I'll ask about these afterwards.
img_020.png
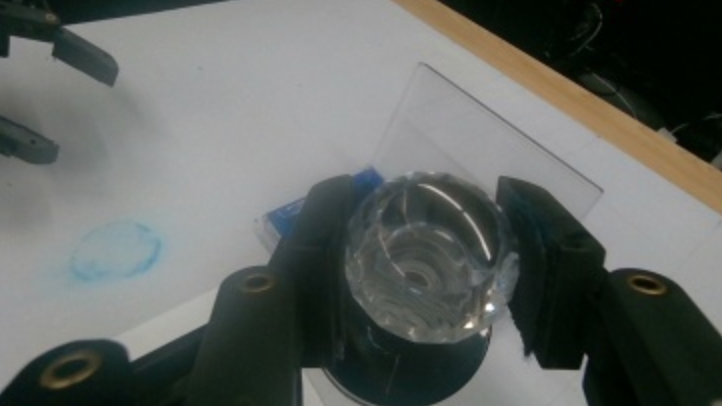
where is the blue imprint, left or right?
Left.
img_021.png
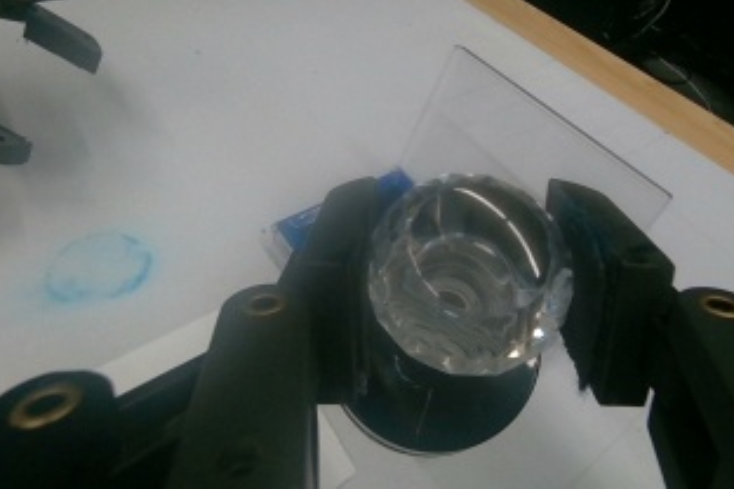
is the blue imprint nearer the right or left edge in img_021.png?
Left.
